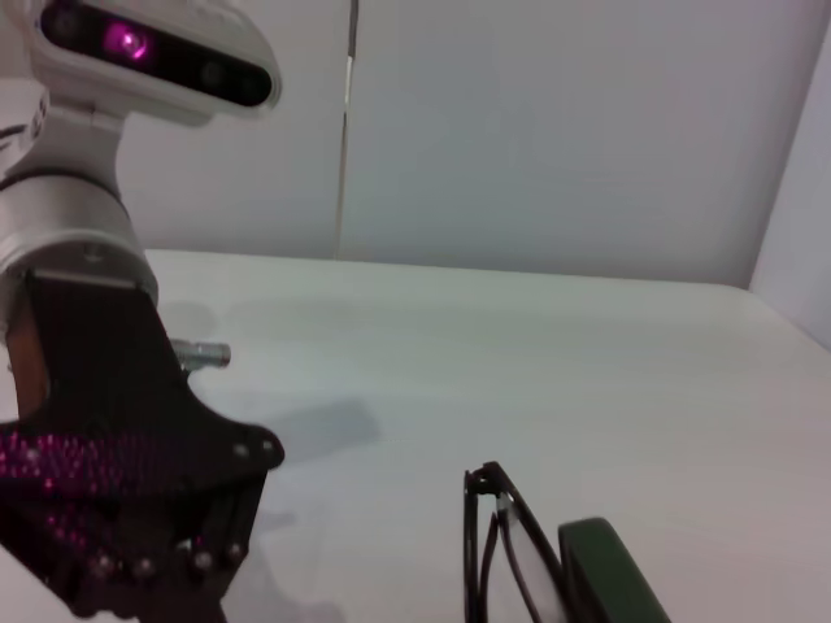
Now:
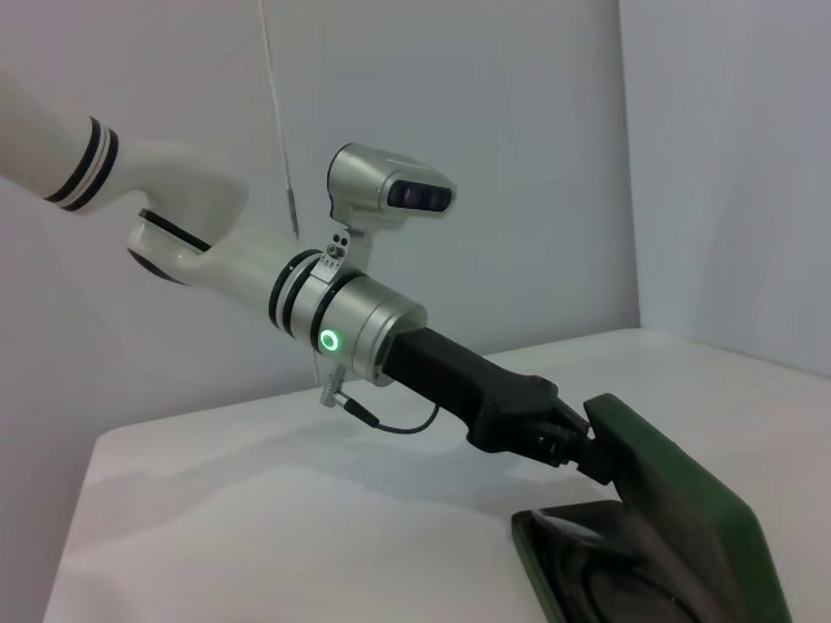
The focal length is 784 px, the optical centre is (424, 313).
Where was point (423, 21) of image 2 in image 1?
out of view
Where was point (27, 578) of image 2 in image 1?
out of view
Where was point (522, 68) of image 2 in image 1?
out of view
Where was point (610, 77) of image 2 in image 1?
out of view
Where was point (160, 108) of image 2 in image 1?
out of view
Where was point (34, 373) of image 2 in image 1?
out of view
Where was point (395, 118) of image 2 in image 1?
out of view
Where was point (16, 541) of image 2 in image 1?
out of view
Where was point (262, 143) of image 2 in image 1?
out of view
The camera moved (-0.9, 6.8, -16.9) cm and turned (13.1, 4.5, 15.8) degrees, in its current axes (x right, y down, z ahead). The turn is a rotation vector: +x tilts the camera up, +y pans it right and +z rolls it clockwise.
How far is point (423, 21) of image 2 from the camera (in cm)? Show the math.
Match in image 1: out of view, so can't triangulate
Depth by eye ≈ 78.1 cm
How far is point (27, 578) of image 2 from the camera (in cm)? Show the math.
Match in image 1: out of view, so can't triangulate
Depth by eye ≈ 76.9 cm
